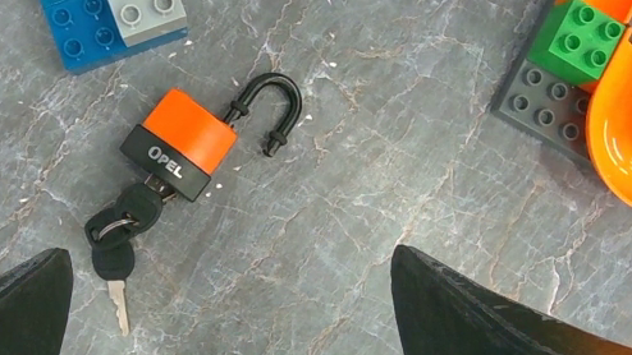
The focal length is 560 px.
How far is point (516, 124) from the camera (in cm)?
30.1
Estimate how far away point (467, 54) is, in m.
0.30
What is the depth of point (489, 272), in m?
0.31
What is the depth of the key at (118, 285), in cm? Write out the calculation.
Real size ~ 4.5 cm
Edges: (111, 248), (128, 329)
Size in pixels = sqrt((128 - 111)**2 + (329 - 248)**2) = 83 px
Distance from the camera = focal length * real size / size in pixels = 560 * 4.5 / 83 = 30.4 cm
